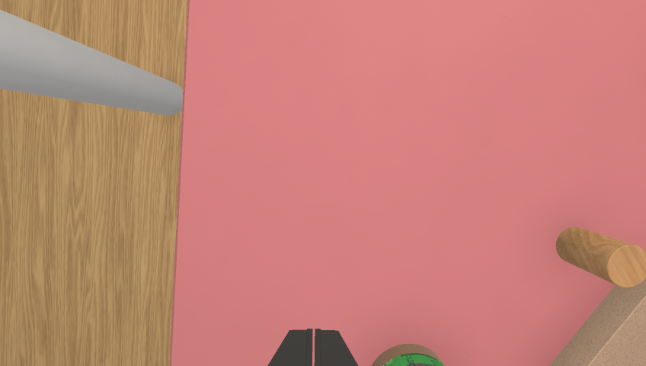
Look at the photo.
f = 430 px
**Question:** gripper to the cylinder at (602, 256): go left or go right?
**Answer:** right

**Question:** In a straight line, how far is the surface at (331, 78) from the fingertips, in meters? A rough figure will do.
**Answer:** 0.22

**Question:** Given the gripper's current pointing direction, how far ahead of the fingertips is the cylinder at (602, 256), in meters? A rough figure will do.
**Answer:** 0.15

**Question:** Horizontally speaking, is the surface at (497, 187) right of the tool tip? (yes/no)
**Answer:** Yes.

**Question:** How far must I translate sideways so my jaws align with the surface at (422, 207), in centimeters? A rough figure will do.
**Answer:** right: 8

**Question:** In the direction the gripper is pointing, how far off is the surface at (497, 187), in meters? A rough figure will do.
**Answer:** 0.20

